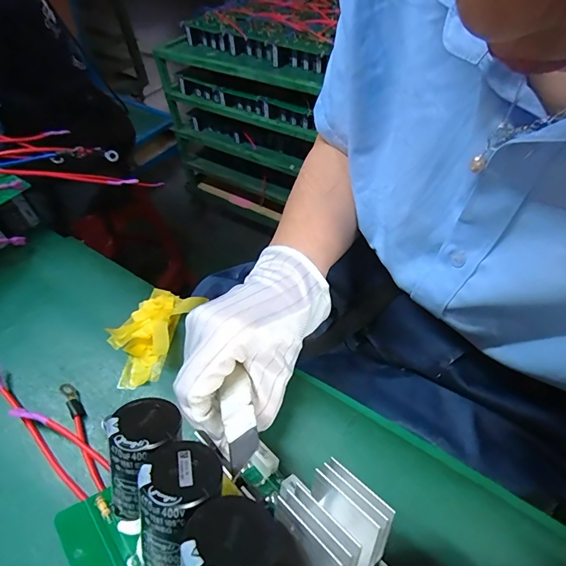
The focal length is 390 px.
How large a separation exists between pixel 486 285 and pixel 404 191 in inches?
3.53

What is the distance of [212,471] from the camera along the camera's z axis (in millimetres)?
166

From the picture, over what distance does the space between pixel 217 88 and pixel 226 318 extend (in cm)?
106.4

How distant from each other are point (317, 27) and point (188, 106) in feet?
1.57

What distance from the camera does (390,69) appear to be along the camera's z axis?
0.910 ft

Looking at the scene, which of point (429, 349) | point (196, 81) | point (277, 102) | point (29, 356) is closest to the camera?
point (29, 356)

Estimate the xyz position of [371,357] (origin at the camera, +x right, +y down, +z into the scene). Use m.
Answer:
(0.092, 0.077, 0.401)

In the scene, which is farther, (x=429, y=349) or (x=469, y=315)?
(x=429, y=349)

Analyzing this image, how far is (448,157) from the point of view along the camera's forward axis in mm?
263

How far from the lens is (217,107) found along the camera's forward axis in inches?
45.65

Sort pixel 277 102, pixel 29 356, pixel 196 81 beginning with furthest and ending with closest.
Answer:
pixel 196 81
pixel 277 102
pixel 29 356

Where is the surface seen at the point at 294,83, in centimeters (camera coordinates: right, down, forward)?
(2.6, -46.7, 90.4)

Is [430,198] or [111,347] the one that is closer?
[430,198]

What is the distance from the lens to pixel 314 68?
968mm

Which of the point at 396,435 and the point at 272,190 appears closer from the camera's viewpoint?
the point at 396,435

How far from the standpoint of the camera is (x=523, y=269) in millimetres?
243

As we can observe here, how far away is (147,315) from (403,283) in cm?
21.4

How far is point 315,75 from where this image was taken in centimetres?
97.4

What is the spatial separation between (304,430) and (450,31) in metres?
0.24

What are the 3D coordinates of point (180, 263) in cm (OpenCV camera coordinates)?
(-32.9, -6.3, 123.6)

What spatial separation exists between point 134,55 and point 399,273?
8.054 ft

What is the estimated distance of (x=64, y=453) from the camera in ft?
0.86

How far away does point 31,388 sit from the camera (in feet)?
0.97
